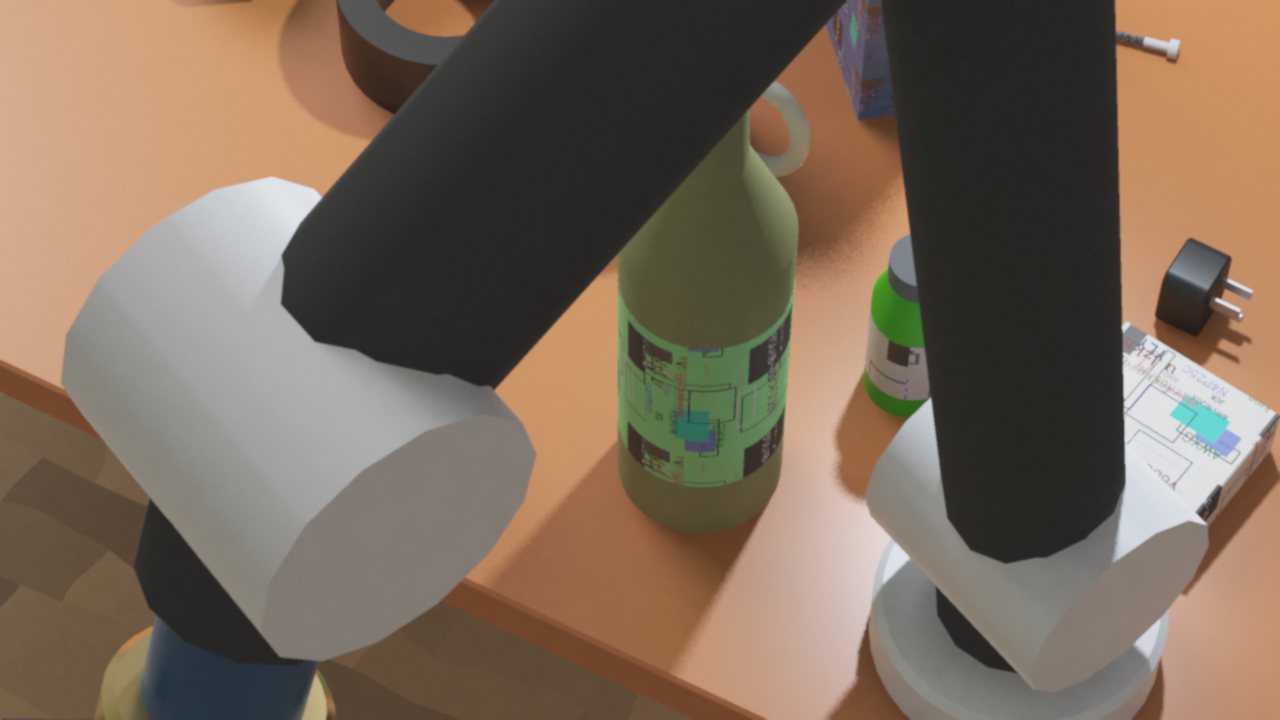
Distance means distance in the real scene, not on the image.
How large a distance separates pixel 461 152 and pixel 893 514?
1.744 ft

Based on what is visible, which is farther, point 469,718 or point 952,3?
point 469,718

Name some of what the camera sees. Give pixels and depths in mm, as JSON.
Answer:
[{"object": "bottle", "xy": [707, 343], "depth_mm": 1508}]

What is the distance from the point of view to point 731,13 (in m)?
1.010

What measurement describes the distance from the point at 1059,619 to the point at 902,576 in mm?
135

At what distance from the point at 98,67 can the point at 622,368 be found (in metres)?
0.372

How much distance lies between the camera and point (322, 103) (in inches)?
69.83

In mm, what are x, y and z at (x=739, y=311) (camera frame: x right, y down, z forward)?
(41, -20, 1492)

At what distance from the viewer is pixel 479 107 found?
1.025 metres

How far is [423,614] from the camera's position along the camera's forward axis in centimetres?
243.7

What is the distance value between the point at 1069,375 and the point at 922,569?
219mm

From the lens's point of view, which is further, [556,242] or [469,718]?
[469,718]

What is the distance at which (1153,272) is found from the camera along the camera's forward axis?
67.68 inches

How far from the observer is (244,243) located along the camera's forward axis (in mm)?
1057

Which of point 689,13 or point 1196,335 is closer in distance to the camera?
point 689,13

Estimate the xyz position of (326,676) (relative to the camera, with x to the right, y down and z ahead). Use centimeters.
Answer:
(-21.1, 21.3, 241.0)

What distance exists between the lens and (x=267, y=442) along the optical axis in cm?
102.6

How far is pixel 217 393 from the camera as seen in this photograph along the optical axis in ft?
3.400
